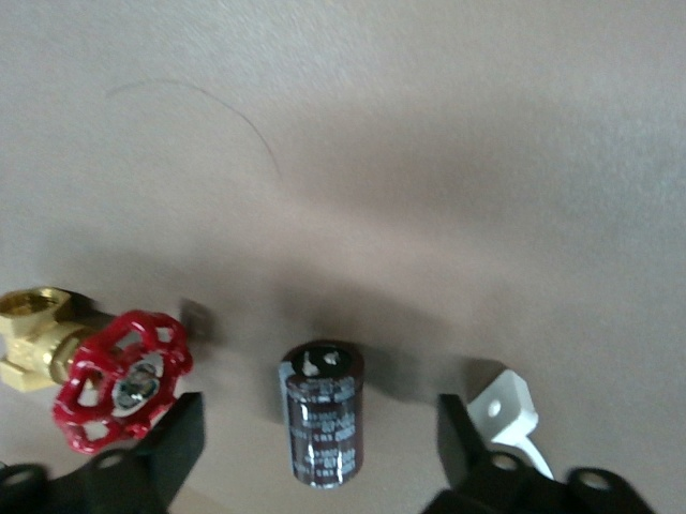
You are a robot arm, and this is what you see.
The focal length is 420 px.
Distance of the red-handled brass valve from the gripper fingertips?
7.0 centimetres
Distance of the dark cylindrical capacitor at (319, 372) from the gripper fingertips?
3.3 centimetres
